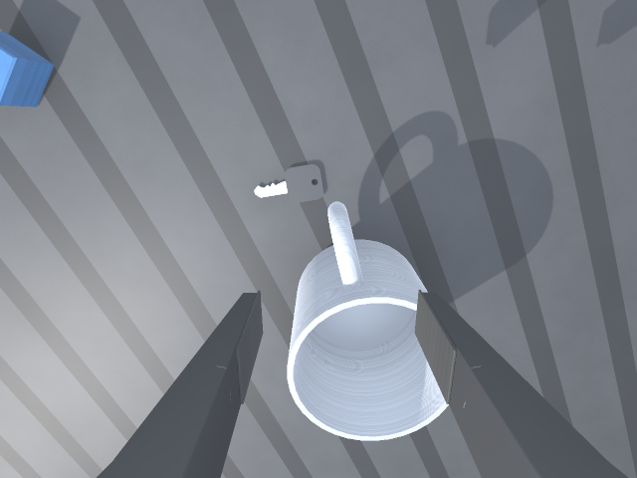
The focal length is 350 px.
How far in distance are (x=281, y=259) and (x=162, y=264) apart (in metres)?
0.08

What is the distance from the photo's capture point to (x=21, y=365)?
0.867 ft

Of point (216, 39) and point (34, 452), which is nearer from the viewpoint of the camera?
point (216, 39)

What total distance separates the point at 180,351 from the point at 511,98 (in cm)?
27.6

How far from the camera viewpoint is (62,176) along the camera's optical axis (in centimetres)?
21.7

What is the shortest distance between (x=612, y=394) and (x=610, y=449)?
0.06m

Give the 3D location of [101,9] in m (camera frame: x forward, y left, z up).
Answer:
(0.187, 0.117, 0.123)

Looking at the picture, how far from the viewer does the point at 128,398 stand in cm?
27.4

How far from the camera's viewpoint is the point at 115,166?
8.45 inches

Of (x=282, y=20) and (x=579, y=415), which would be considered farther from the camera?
(x=579, y=415)

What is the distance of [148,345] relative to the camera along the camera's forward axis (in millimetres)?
257

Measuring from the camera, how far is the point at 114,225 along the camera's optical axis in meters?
0.23

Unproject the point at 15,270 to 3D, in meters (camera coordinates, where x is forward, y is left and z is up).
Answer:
(0.238, 0.207, -0.021)

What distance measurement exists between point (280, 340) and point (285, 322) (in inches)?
0.62

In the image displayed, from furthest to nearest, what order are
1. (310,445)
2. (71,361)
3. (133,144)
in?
(310,445)
(71,361)
(133,144)

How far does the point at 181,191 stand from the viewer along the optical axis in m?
0.22

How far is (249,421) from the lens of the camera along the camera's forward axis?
0.28 meters
